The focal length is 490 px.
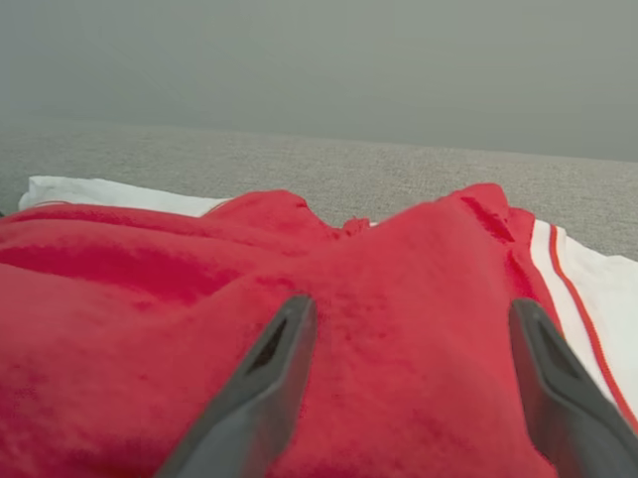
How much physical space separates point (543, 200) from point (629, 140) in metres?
0.31

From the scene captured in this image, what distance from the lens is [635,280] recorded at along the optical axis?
0.20m

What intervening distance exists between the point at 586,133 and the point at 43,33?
644 millimetres

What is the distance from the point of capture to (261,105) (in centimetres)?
59.7

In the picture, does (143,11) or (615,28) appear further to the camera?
(143,11)

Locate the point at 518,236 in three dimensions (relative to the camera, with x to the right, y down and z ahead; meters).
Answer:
(0.086, -0.001, 0.202)

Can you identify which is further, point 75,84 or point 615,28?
point 75,84

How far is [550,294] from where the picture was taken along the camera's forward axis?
17.9 cm

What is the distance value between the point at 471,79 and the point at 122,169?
352 mm

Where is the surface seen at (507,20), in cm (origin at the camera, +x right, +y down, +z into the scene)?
(17.8, -20.9, 44.9)

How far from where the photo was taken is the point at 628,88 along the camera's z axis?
0.45m

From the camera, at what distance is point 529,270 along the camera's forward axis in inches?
7.36

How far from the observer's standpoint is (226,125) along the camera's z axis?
24.81 inches

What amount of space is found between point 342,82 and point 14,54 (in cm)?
43.4

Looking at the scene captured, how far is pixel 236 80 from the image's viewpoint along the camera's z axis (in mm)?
588

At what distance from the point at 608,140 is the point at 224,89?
1.435ft

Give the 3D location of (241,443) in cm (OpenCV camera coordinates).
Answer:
(-1.2, 3.1, 7.4)

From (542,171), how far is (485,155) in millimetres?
40

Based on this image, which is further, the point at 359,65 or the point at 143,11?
the point at 143,11

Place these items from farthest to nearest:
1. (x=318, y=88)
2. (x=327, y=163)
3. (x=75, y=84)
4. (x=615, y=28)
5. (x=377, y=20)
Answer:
(x=75, y=84), (x=318, y=88), (x=377, y=20), (x=615, y=28), (x=327, y=163)

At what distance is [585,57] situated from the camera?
443mm

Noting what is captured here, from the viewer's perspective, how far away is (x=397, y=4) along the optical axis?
47.7cm

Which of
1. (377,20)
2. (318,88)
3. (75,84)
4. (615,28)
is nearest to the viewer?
(615,28)
